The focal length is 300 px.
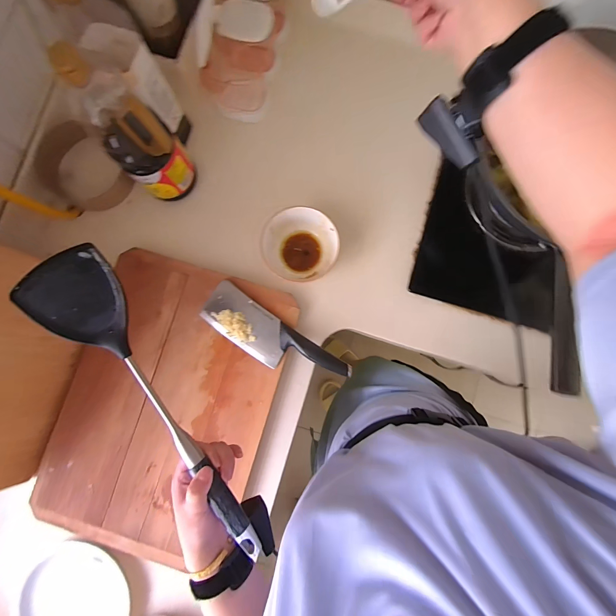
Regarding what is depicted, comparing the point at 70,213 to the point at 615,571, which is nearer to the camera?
the point at 615,571

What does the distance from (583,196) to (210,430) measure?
0.548 metres

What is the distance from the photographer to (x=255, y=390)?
1.704 feet

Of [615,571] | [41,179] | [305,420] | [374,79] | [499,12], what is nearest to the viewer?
[615,571]

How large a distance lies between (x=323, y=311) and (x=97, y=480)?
481 mm

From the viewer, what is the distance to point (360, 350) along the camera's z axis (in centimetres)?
132.3

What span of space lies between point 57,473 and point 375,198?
769 millimetres

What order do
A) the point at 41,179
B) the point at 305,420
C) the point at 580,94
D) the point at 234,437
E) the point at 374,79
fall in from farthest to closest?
the point at 305,420 → the point at 374,79 → the point at 41,179 → the point at 234,437 → the point at 580,94

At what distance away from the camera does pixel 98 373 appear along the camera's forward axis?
52.4 centimetres

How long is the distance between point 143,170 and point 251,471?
0.533m

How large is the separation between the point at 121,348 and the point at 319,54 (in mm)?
695

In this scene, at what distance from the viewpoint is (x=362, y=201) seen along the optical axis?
635 mm

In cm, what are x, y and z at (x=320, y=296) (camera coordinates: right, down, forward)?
(2.5, -2.1, 58.2)

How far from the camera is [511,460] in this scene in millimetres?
223

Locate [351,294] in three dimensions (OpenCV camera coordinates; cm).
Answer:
(8.5, -2.6, 58.8)

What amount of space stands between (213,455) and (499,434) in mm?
303

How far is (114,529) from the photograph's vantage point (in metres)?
0.499

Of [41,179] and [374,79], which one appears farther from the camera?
[374,79]

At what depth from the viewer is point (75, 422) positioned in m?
0.523

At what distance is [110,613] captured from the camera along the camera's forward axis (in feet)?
1.672

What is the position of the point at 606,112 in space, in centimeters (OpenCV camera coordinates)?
(19.2, -12.6, 19.4)

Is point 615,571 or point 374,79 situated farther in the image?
point 374,79

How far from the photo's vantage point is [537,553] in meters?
0.160
